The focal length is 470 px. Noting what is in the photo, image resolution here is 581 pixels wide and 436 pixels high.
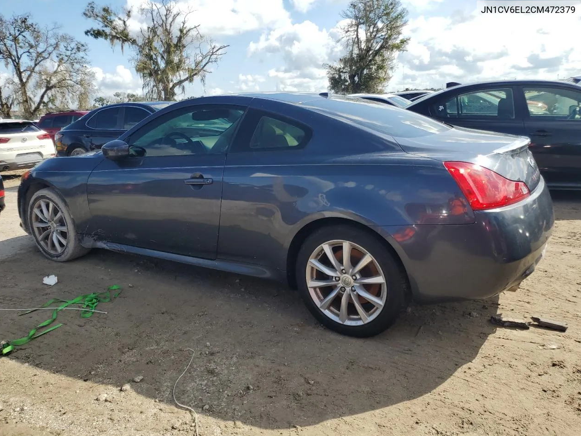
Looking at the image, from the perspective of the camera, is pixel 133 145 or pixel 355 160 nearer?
pixel 355 160

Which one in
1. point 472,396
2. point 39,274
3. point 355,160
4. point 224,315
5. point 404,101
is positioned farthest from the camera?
point 404,101

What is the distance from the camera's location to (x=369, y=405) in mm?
2387

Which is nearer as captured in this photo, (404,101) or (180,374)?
(180,374)

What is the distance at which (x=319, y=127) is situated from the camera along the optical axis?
10.2ft

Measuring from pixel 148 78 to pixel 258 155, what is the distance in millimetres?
34672

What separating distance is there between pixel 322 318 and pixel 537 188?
63.5 inches

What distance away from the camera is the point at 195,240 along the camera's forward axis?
141 inches

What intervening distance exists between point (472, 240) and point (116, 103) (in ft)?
28.1

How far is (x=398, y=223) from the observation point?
8.80 ft

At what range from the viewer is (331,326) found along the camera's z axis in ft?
10.1

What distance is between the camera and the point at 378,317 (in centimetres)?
288

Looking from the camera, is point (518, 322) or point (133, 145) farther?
point (133, 145)

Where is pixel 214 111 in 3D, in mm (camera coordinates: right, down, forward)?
(-599, -841, 3699)

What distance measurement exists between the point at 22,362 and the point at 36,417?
2.09ft

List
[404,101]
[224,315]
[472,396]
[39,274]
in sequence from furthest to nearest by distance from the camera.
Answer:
[404,101] → [39,274] → [224,315] → [472,396]

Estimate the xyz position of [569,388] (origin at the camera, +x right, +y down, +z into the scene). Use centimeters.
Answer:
(146, 89, 245)

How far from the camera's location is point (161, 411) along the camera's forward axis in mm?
2394

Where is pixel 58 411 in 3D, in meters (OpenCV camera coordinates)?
(-1.20, 1.00, 2.43)

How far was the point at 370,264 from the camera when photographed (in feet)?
9.48

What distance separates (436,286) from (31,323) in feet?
9.22

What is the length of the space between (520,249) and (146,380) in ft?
7.25

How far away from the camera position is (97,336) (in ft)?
10.4
